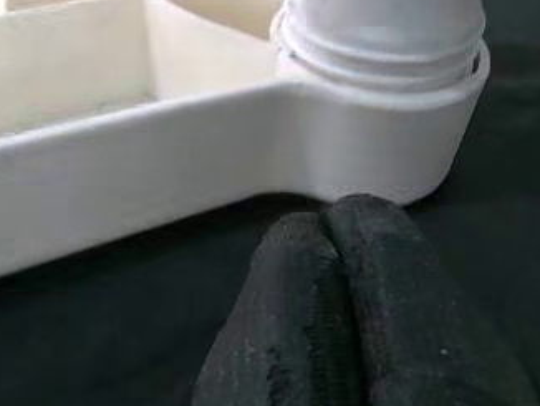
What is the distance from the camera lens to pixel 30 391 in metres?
0.139

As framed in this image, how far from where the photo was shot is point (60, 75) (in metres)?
0.185

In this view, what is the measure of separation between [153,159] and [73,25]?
5.3cm

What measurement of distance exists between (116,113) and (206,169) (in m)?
0.028

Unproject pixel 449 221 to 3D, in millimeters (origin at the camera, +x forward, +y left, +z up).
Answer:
(180, -48, -5)

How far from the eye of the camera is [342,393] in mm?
62

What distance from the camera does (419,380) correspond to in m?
0.061

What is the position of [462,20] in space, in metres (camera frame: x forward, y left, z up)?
(0.151, -0.044, 0.041)

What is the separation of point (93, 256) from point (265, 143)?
0.161 ft

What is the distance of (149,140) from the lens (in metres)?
0.146

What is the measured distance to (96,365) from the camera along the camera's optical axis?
0.143 metres

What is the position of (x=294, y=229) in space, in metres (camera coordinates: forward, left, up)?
(0.084, -0.003, -0.003)

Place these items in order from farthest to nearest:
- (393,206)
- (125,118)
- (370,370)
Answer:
1. (125,118)
2. (393,206)
3. (370,370)

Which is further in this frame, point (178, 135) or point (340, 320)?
point (178, 135)

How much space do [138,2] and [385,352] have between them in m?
0.143

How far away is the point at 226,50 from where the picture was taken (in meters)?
0.171

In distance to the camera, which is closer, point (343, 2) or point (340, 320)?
point (340, 320)

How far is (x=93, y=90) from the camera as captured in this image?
0.192 metres

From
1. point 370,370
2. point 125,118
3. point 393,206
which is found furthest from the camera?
point 125,118

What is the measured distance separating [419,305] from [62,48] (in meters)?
0.142

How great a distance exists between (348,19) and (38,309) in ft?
0.308

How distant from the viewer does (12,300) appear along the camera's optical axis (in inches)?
6.05

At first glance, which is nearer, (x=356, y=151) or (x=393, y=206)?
(x=393, y=206)
